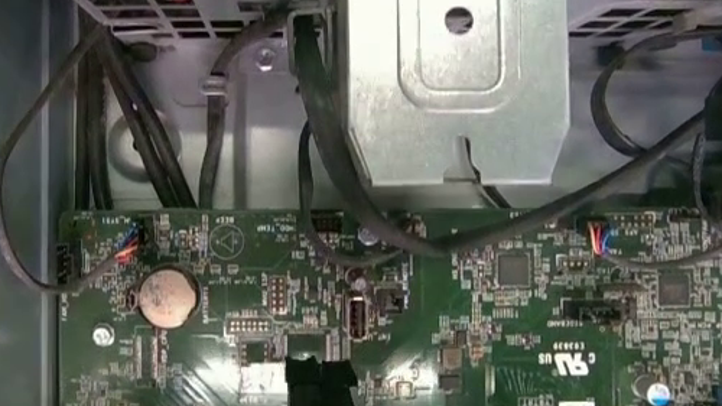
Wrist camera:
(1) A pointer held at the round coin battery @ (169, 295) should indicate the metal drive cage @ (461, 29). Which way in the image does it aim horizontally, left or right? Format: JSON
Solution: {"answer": "right"}
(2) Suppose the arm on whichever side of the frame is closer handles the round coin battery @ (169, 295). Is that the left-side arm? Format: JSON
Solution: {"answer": "yes"}
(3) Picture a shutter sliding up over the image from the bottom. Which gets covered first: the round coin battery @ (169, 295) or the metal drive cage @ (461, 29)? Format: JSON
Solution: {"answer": "the round coin battery"}
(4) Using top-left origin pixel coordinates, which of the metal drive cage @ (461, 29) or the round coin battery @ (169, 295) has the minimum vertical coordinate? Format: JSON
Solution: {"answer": "the metal drive cage"}
